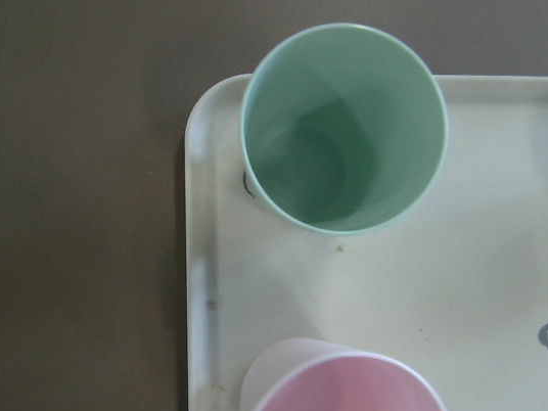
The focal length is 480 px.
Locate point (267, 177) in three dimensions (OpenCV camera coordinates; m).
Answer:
(-0.004, -0.015, 0.249)

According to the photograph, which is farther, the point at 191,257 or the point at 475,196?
the point at 475,196

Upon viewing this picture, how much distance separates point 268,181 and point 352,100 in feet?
0.195

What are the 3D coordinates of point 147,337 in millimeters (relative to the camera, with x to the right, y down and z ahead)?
(-64, 67, 235)

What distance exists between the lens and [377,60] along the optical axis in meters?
0.189

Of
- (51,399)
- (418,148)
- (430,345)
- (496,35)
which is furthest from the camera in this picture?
(496,35)

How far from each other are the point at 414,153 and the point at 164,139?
127 mm

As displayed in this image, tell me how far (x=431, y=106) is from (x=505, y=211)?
0.118 meters

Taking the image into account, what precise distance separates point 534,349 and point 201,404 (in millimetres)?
181

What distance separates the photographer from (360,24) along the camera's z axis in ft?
0.888

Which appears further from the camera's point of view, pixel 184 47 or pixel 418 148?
pixel 184 47

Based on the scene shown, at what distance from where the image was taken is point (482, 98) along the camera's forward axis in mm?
272

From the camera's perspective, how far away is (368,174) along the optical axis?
9.01 inches

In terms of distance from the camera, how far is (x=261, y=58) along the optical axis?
0.853 feet

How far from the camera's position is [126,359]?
0.233 meters

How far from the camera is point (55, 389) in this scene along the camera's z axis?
22.7cm

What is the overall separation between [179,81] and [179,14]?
0.119 feet

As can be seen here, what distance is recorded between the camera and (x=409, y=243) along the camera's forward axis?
258 millimetres

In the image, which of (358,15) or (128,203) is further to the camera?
(358,15)

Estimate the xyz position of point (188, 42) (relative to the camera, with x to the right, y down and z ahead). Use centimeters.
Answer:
(-4.6, -8.7, 25.5)

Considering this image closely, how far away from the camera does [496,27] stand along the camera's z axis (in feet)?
0.922

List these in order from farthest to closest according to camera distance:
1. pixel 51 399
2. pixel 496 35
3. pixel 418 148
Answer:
pixel 496 35, pixel 51 399, pixel 418 148

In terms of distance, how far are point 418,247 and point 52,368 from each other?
0.198m
